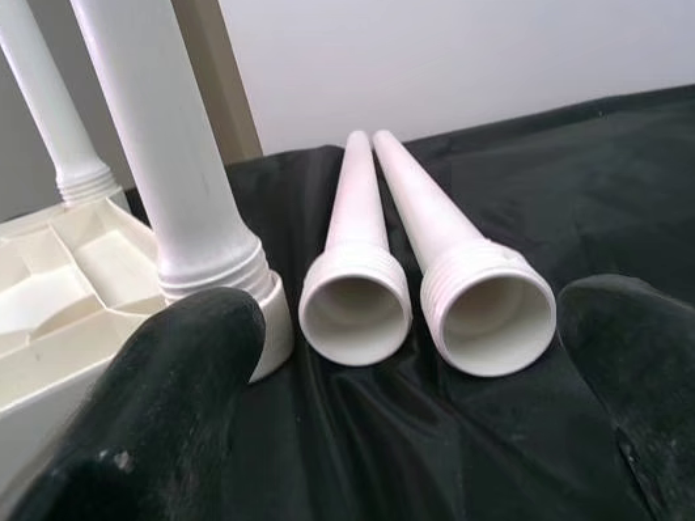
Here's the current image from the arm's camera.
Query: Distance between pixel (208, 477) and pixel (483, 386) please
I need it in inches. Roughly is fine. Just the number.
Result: 6
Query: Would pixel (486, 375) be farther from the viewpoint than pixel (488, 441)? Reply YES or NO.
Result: YES
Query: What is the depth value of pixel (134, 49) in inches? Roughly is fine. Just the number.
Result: 7
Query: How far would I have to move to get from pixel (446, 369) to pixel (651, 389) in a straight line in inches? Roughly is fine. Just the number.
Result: 5
